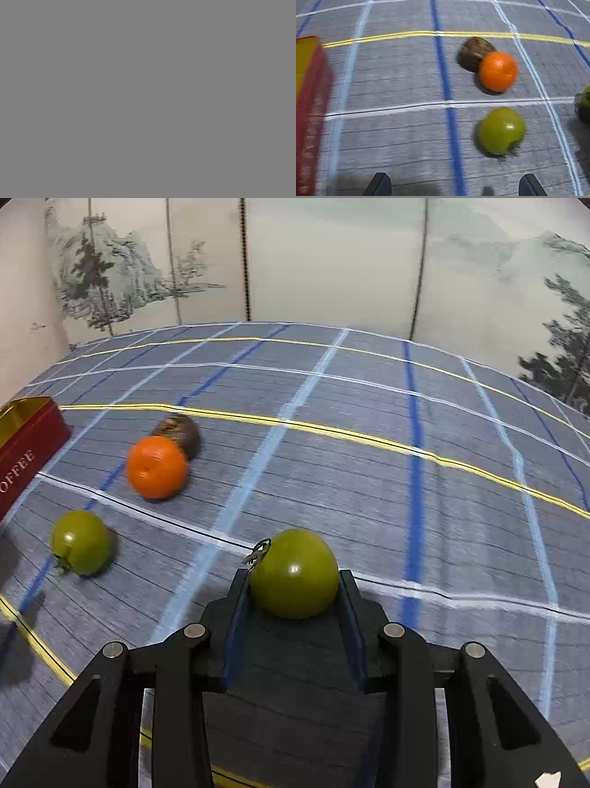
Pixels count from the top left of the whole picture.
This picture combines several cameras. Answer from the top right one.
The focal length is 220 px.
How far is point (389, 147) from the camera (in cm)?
17.0
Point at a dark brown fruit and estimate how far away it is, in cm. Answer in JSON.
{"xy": [473, 52], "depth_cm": 21.3}
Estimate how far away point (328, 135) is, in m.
0.170
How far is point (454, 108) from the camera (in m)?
0.197
